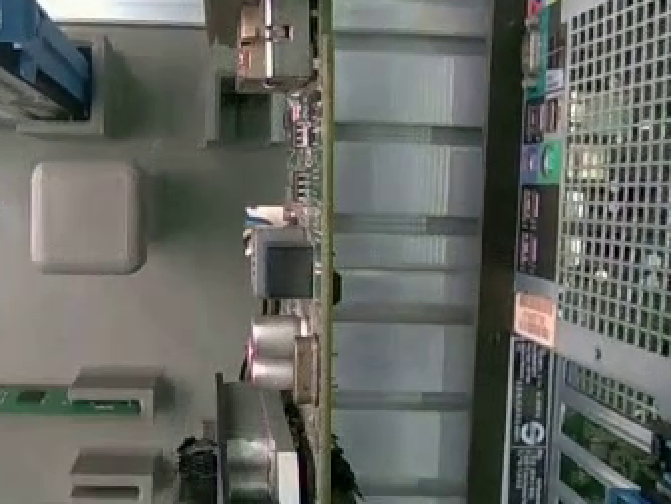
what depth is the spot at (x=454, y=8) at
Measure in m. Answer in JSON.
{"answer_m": 0.353}
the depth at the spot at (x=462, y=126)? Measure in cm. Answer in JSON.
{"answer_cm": 35.7}
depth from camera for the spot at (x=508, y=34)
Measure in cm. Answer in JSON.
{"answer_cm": 34.0}
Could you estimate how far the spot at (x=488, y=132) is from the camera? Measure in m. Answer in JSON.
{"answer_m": 0.343}
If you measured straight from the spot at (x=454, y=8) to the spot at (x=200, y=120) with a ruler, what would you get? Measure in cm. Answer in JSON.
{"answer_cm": 12.2}
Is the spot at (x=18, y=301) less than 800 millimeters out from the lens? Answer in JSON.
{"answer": true}
